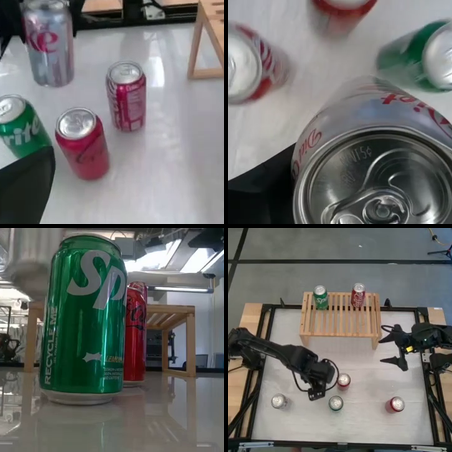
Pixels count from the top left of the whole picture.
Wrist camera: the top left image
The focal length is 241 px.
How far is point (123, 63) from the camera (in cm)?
38.9
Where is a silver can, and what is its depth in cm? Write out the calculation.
Pixel: (47, 39)
Edge pixels: (27, 43), (71, 37)
Size in the image = √((71 - 27)² + (43 - 37)²) = 44 px
Actual size ≈ 6.0 cm
Distance from the camera = focal length · actual size / size in the image = 241 · 6.0 / 44 = 32.9 cm
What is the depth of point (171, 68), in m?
0.561
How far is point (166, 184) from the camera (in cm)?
38.6
